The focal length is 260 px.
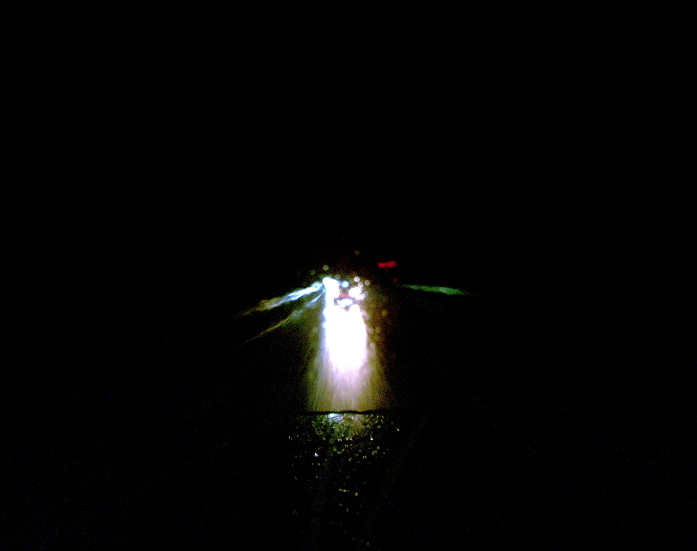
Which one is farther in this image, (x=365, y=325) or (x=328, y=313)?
(x=328, y=313)

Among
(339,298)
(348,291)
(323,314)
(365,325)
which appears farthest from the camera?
(348,291)

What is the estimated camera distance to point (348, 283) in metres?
17.7

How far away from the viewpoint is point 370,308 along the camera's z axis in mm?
13868

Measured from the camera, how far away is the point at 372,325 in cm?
931

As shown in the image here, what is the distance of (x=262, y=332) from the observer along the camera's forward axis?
325 inches

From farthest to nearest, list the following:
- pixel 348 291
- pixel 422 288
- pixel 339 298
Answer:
pixel 422 288, pixel 348 291, pixel 339 298

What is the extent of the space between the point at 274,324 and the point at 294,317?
5.51 ft

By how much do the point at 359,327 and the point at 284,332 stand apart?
2507 mm

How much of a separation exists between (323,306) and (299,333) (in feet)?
24.0

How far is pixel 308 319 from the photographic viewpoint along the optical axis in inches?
432

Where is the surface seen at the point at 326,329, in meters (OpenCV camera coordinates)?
(-0.72, 1.80, 8.69)

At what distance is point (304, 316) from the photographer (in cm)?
1192

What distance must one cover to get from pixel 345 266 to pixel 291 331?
9.51 meters

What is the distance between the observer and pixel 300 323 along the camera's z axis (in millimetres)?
10063

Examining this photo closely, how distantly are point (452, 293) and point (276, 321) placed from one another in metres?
10.7

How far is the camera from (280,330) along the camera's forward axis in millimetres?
8859

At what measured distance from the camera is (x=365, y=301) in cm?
1814

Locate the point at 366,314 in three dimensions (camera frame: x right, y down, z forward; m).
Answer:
(0.81, 1.77, 12.04)

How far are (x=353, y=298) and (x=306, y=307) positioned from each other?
12.4 feet

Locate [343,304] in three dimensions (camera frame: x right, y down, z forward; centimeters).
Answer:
(-29, 183, 1673)

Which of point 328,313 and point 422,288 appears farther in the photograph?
point 422,288

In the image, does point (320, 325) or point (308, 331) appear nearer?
point (308, 331)
